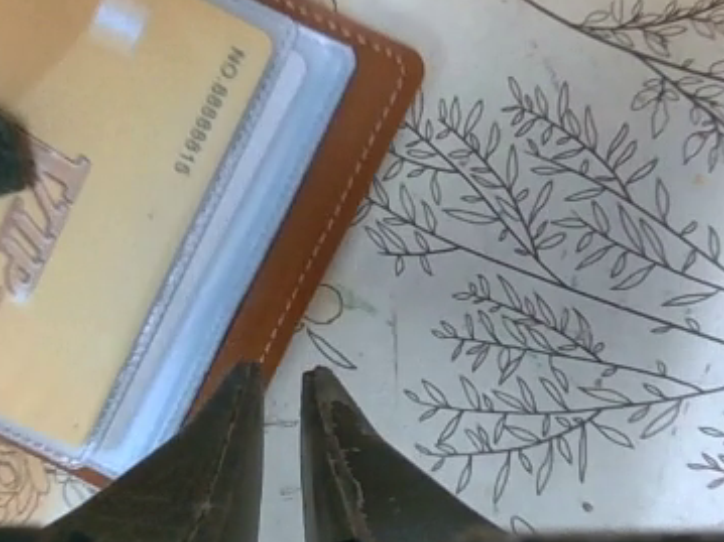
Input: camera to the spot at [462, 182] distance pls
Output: I'd estimate 0.167 meters.
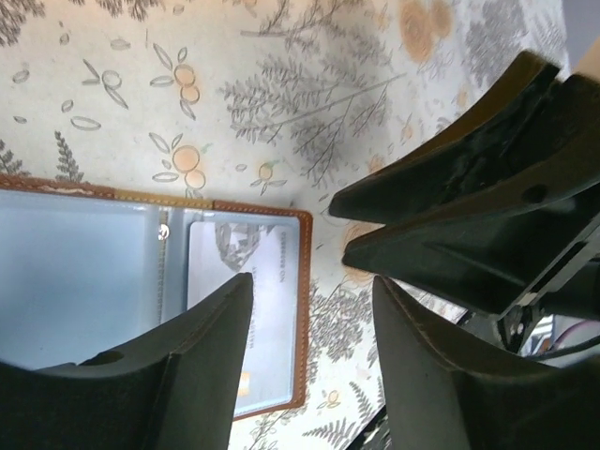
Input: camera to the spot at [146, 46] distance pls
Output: I'd estimate 0.170 meters.
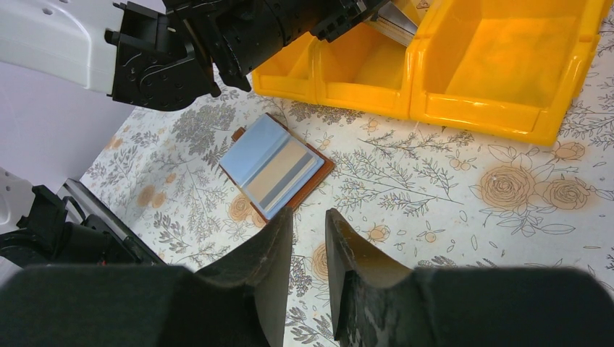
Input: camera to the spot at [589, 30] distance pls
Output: I'd estimate 0.218 meters.
